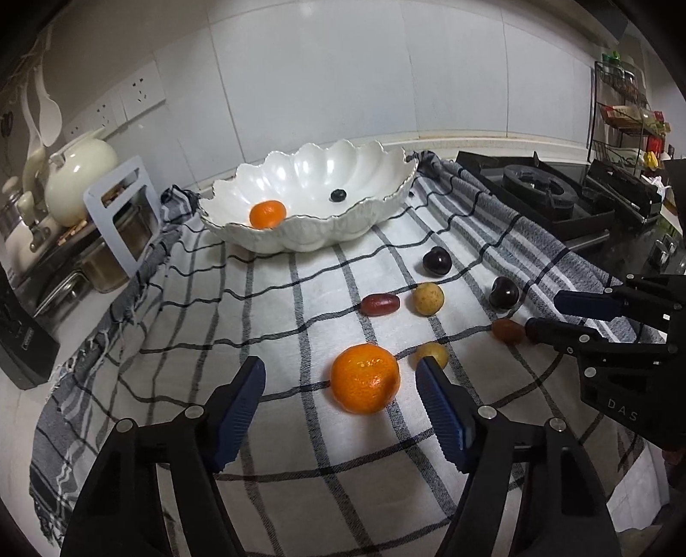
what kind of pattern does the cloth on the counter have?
it has a checked pattern of dark lines crossing on a pale background.
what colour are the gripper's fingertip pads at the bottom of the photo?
dark blue
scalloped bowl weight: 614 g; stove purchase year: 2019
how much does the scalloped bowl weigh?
614 g
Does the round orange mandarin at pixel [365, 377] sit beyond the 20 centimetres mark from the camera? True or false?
False.
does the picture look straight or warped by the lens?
warped, like a wide-angle lens
